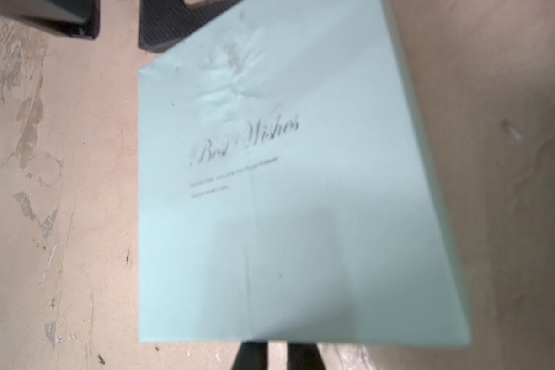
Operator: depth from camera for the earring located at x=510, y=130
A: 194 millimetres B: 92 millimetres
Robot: B: 92 millimetres
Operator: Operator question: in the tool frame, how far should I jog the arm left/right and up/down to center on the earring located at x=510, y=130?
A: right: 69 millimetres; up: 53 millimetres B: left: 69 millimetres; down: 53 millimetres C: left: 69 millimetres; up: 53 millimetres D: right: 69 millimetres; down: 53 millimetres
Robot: A: right: 69 millimetres; up: 53 millimetres
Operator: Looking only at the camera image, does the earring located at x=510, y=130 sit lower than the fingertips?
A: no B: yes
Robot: A: no
